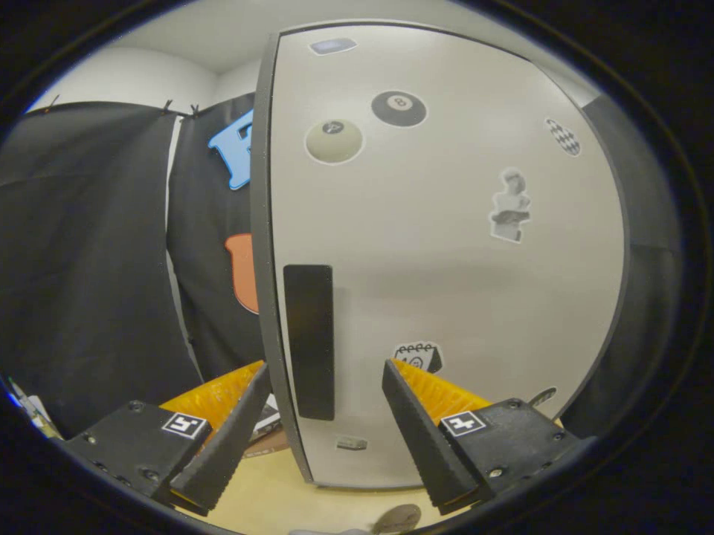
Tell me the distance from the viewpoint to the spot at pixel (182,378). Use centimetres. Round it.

70

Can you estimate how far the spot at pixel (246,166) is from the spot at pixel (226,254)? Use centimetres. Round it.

37

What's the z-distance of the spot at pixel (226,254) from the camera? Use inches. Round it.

30

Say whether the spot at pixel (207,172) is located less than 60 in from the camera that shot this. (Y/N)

Y.

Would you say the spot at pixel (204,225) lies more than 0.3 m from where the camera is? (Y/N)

Y.

